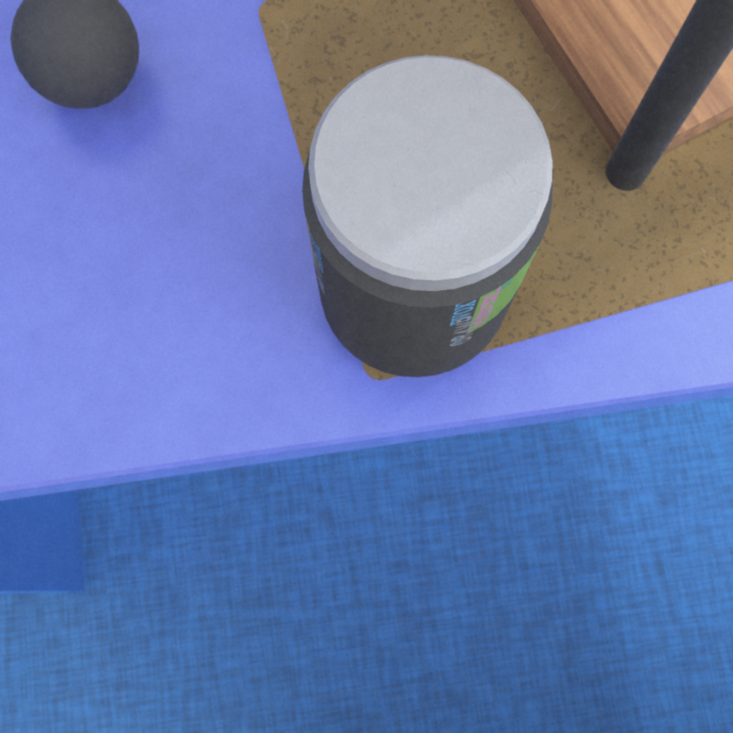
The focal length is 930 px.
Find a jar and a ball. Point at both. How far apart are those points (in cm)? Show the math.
Jar: pixel (424, 210), depth ≈ 30.0 cm
Ball: pixel (75, 50), depth ≈ 40.7 cm
Gap in the image plane ≈ 17.0 cm
Depth gap = 40.7 - 30.0 = 10.7 cm
Straight-line distance = √(gap in the image plane² + depth gap²) = √(17.0² + 10.7²) = 20.1 cm
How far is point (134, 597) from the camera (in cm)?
129.3
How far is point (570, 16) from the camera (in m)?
0.447
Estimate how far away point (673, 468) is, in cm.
132.8
